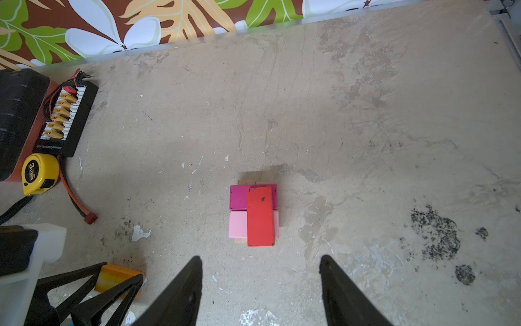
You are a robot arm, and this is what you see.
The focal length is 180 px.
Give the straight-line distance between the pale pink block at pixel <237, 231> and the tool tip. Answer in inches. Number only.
5.1
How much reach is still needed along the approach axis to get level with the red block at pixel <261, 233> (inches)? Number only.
3.3
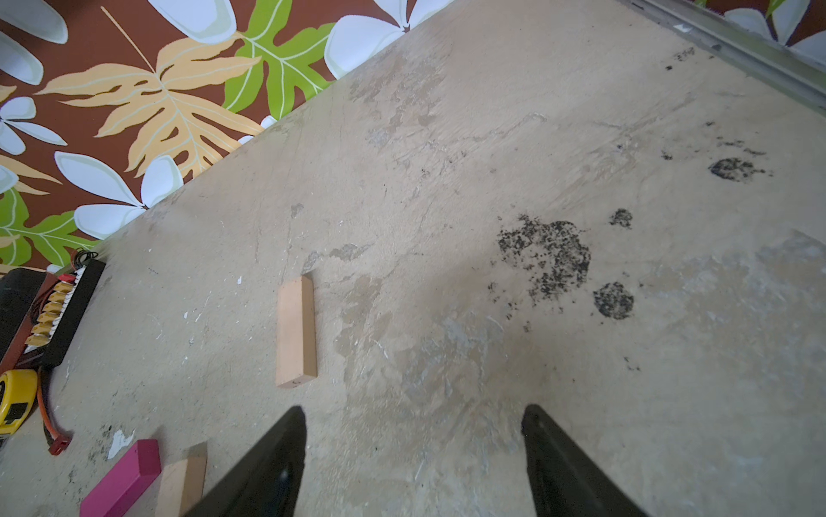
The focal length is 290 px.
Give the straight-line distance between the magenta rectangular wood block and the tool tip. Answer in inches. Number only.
10.4
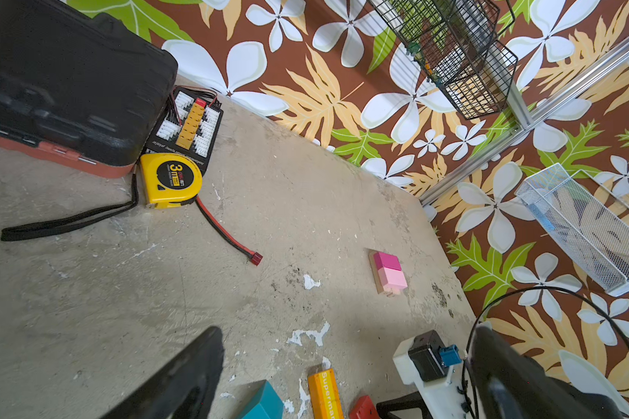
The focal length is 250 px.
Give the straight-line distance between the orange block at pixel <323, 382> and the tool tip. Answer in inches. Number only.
9.3
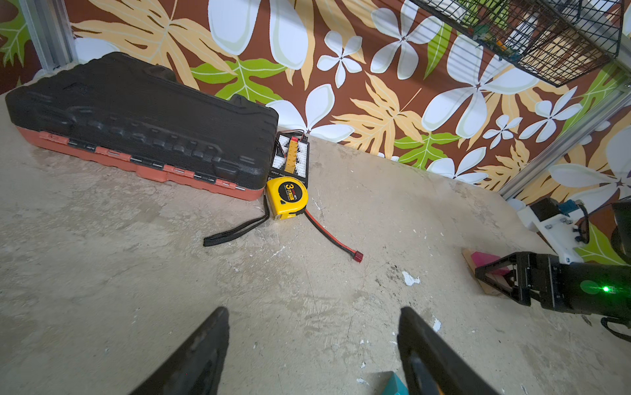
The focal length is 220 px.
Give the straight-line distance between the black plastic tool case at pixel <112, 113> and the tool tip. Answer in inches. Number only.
12.1
